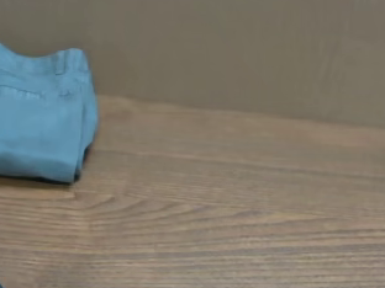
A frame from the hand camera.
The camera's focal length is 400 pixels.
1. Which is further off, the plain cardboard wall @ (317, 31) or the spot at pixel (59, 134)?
The plain cardboard wall @ (317, 31).
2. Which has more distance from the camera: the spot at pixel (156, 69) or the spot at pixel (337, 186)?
The spot at pixel (156, 69).
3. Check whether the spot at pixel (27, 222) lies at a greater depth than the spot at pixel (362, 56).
No.
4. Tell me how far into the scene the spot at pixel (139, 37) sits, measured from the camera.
56.4 cm.
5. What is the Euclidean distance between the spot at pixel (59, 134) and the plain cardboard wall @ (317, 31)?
37.6 cm.
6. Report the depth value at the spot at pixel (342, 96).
61.4 cm.
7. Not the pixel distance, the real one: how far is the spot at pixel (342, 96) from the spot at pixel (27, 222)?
48.0 cm.
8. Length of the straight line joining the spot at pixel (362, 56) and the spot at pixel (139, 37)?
32.1 cm.
